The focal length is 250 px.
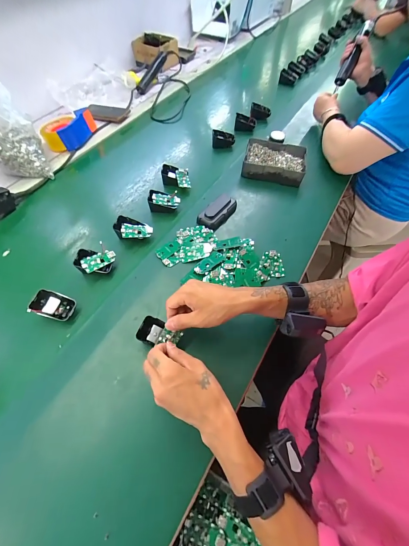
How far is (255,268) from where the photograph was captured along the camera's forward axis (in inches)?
20.14

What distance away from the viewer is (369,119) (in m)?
0.612

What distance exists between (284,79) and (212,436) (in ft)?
3.966

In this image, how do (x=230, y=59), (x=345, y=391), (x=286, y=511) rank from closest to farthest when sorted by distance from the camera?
(x=286, y=511) < (x=345, y=391) < (x=230, y=59)

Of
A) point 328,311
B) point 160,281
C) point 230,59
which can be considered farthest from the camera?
point 230,59

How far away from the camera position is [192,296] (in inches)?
14.71

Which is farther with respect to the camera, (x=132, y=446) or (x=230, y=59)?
(x=230, y=59)

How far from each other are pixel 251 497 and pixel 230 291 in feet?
0.797

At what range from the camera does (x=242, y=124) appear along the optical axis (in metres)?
0.804

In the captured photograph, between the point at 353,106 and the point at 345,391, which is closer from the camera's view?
the point at 345,391

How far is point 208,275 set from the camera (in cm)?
49.8

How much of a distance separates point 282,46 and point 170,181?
1467 mm

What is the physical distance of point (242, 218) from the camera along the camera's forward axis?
616 mm

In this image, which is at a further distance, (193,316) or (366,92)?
(366,92)

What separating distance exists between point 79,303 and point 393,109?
2.615 feet

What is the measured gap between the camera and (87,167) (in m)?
0.762

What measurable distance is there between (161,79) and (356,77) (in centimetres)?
70.2

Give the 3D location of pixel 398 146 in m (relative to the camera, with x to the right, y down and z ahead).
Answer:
(0.455, -0.297, 0.591)

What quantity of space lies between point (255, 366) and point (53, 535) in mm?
343

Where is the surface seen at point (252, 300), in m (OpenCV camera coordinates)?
(0.072, 0.042, 0.377)

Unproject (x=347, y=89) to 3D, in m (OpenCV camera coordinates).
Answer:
(0.469, -0.600, 0.830)

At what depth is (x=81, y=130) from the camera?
29.29 inches

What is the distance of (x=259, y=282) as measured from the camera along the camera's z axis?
49.5cm
